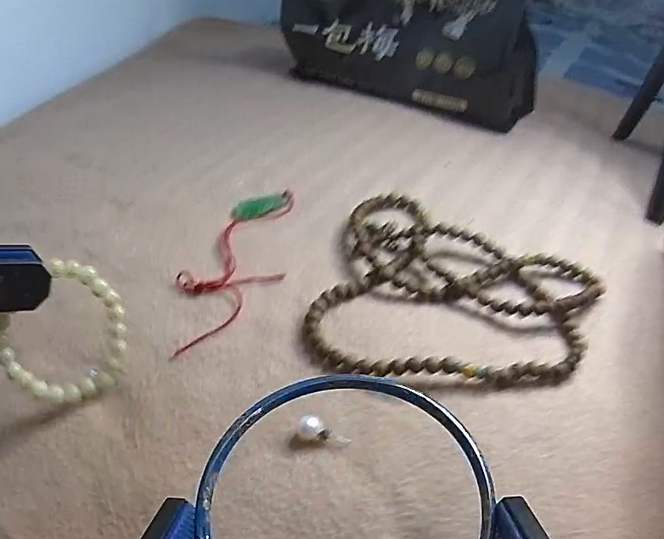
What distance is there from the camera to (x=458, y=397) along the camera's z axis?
0.633ft

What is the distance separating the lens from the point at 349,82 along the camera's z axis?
45.9cm

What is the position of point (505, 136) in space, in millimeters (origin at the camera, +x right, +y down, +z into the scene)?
(132, -107, 383)

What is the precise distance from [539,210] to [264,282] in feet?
0.557

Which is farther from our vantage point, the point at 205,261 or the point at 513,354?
the point at 205,261

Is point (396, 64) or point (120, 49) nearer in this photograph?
point (396, 64)

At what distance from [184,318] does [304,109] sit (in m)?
0.247

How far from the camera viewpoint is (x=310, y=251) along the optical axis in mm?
269

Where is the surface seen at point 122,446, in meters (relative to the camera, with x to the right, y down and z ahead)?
(-0.082, 0.066, 0.182)

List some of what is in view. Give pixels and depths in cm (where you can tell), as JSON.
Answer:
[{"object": "green pendant", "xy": [258, 204], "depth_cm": 30.5}, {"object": "brown bead necklace", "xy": [441, 298]}, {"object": "thin blue bangle", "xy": [220, 459]}, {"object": "bracelet", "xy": [63, 340]}, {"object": "pearl earring", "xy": [309, 432], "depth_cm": 18.1}]

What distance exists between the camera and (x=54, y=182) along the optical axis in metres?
0.356

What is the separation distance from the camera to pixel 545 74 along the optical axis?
0.559 meters

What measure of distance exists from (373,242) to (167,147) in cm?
20.3

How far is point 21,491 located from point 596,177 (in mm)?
387

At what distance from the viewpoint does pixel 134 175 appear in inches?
13.80

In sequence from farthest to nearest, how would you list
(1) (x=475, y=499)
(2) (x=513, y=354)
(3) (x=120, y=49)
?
1. (3) (x=120, y=49)
2. (2) (x=513, y=354)
3. (1) (x=475, y=499)

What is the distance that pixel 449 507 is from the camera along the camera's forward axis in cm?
15.8

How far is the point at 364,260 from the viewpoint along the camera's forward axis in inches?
10.07
